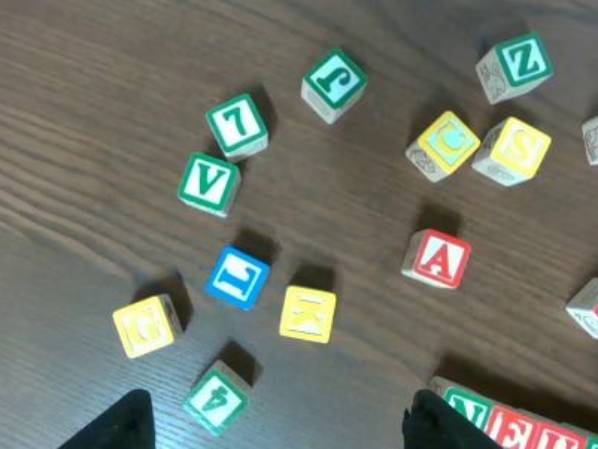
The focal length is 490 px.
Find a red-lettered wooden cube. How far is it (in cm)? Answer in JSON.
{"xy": [437, 254], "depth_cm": 29.5}
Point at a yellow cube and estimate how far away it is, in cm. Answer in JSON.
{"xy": [304, 322], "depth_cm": 29.3}
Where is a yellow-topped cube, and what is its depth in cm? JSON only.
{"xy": [509, 157], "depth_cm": 29.8}
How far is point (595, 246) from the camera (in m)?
0.33
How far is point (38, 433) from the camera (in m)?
0.32
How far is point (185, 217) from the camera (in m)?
0.33
